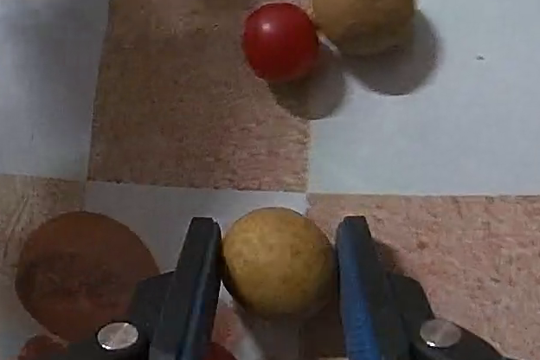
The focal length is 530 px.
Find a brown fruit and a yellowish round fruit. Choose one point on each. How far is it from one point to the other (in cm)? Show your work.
Brown fruit: pixel (363, 6), depth ~ 12.2 cm
Yellowish round fruit: pixel (279, 262), depth ~ 10.5 cm
Offset in the image plane ~ 5.8 cm
Depth offset = 12.2 - 10.5 = 1.7 cm
Total distance = sqrt(offset in the image plane**2 + depth offset**2) = sqrt(5.8**2 + 1.7**2) = 6.0 cm
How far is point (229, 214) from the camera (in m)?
0.138
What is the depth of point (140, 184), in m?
0.146
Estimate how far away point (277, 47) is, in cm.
12.8
